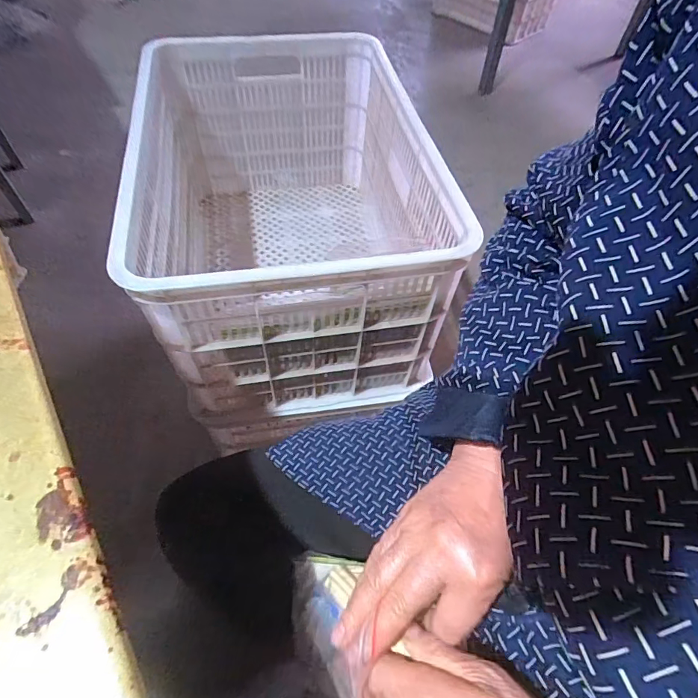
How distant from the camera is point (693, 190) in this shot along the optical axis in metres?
0.174

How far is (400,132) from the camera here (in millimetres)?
703

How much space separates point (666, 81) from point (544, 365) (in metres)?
0.131

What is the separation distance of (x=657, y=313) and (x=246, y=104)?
2.939 feet

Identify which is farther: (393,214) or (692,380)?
(393,214)

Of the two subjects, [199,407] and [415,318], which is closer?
[415,318]

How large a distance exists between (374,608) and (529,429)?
150mm

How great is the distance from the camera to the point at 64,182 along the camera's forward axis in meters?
1.526

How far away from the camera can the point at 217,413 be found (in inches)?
27.58

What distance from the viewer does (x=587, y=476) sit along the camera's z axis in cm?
16.7

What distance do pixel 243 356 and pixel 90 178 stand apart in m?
1.442

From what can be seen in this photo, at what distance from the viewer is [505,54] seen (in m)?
2.013

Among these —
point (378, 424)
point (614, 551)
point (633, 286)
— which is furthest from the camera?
point (378, 424)

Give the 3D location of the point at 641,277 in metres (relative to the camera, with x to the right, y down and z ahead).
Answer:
(0.125, -0.030, 0.186)

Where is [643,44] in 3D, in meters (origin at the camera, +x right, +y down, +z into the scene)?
(0.146, -0.151, 0.216)

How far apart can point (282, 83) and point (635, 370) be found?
90.3cm

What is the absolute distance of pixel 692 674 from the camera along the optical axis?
13.0cm

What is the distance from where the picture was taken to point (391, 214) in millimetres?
799

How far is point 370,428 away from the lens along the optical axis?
44.9 cm

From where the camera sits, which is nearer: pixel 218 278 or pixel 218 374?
pixel 218 278

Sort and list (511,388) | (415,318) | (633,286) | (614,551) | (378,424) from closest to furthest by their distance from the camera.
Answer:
(614,551), (633,286), (511,388), (378,424), (415,318)

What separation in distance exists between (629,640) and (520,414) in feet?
0.290

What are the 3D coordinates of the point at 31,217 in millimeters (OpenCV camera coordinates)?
(-1008, -417, 1386)
